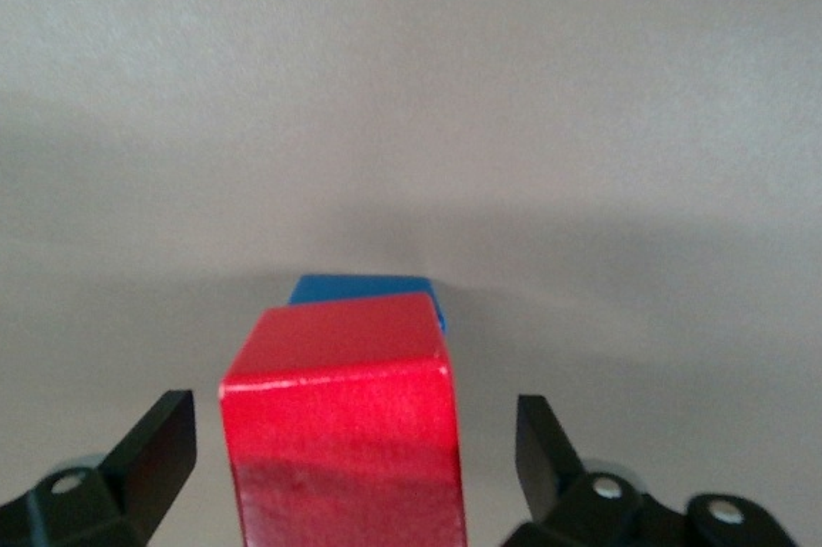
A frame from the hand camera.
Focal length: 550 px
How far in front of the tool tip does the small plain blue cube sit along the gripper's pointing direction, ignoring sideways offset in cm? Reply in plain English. Something like 3.4 centimetres.
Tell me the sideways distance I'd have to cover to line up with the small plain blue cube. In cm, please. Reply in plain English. It comes to 1.7 centimetres to the left.
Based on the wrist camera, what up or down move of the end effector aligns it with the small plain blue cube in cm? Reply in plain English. 2.8 centimetres up relative to the gripper axis.
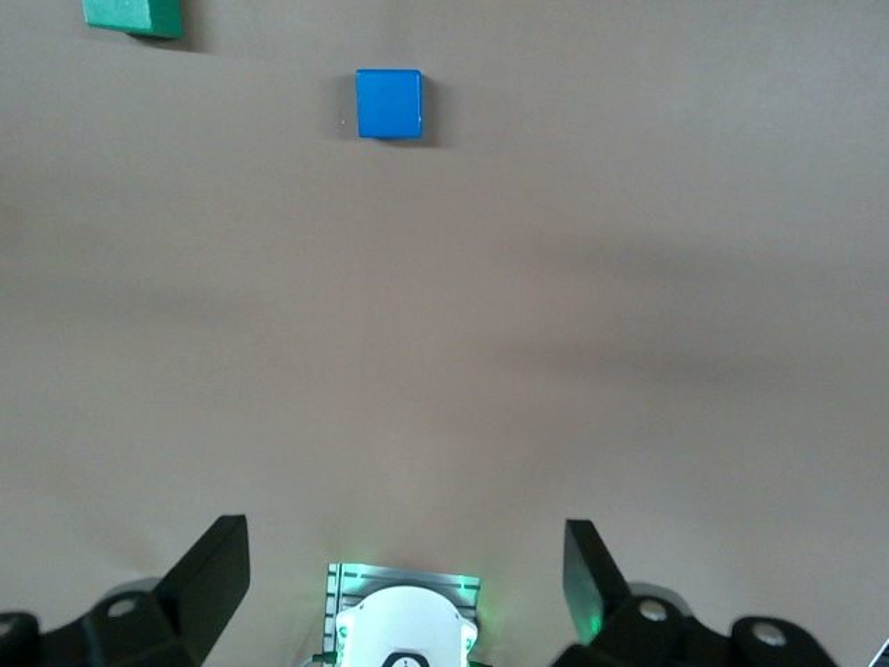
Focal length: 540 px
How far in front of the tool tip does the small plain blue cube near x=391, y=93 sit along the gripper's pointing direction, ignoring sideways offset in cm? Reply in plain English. Something like 27.0 centimetres.
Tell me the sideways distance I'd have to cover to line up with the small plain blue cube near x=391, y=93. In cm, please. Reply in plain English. It comes to 3.0 centimetres to the left.
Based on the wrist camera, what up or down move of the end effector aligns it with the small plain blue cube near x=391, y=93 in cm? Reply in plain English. 21.4 centimetres up relative to the gripper axis.
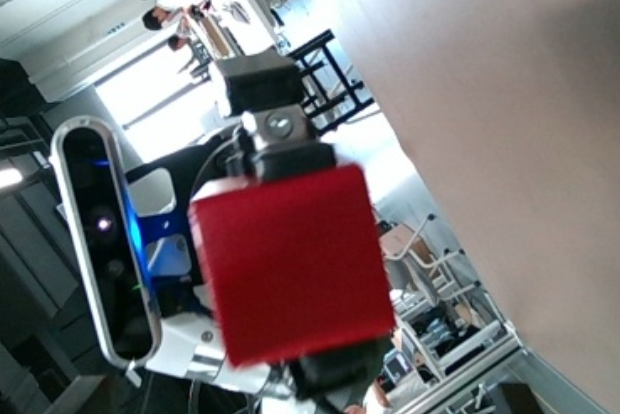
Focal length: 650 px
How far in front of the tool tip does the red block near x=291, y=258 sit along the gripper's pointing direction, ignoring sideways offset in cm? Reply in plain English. Something like 10.6 centimetres.
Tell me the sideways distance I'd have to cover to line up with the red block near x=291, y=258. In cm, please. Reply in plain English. It comes to 1.4 centimetres to the left.
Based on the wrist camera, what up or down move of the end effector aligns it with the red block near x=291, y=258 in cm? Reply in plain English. 0.7 centimetres up relative to the gripper axis.
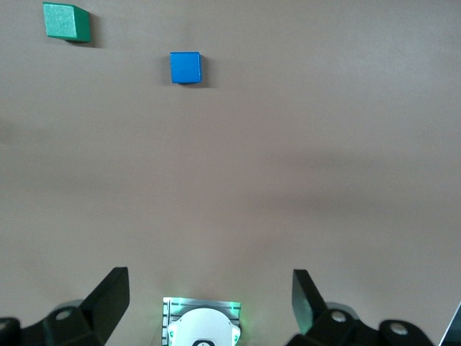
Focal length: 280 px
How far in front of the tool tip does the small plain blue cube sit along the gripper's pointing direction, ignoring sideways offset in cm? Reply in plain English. Something like 32.9 centimetres.
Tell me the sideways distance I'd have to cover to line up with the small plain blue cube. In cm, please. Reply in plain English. It comes to 6.4 centimetres to the left.
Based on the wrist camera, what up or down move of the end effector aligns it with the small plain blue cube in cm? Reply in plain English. 20.1 centimetres up relative to the gripper axis.
